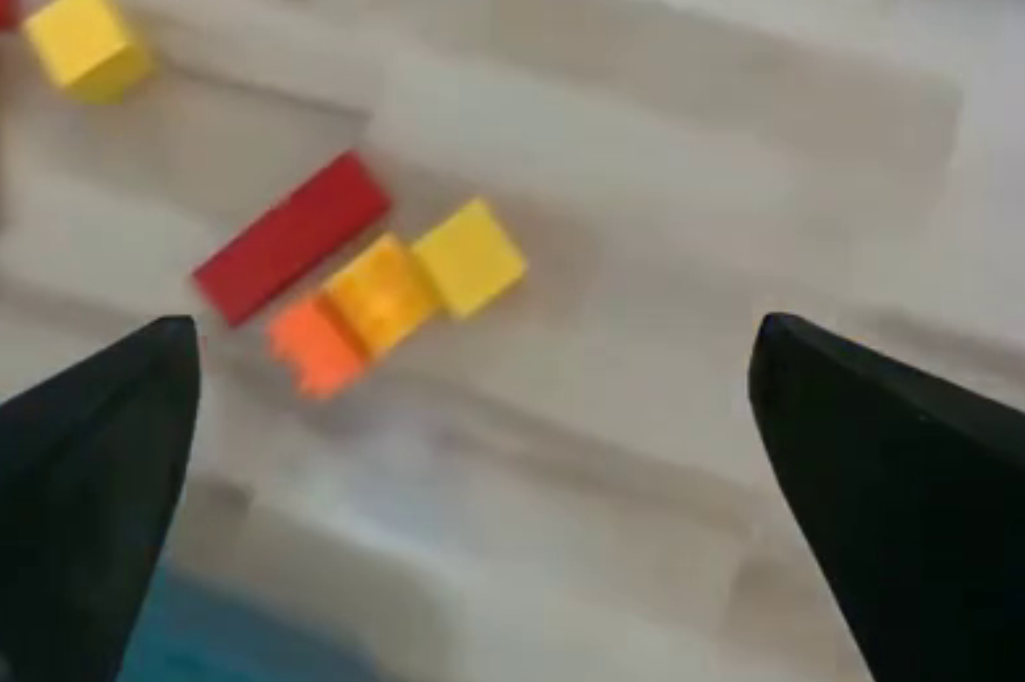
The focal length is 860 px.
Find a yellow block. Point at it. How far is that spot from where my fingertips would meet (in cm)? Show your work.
Where the fingertips would meet: pixel (494, 360), depth: about 10.9 cm
Yellow block: pixel (378, 289), depth: about 29.8 cm
Forward = object depth - fingertip depth = 29.8 - 10.9 = 18.9 cm
Right of the fingertips: about -2.2 cm
Down from the fingertips: about 0.7 cm
Straight-line distance = sqrt(forward^2 + right^2 + down^2) = sqrt(18.9^2 + (-2.2)^2 + 0.7^2) = 19.0 cm
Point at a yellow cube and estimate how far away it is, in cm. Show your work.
Location: (93, 51)
Edges: (52, 2), (121, 91)
Apparent size = sqrt((121 - 52)^2 + (91 - 2)^2) = 113 px
Physical size: about 4.0 cm
Depth = focal length * physical size / apparent size = 860 * 4.0 / 113 = 30.4 cm
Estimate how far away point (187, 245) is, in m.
0.33
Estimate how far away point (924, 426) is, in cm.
7.6
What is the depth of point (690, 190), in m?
0.32
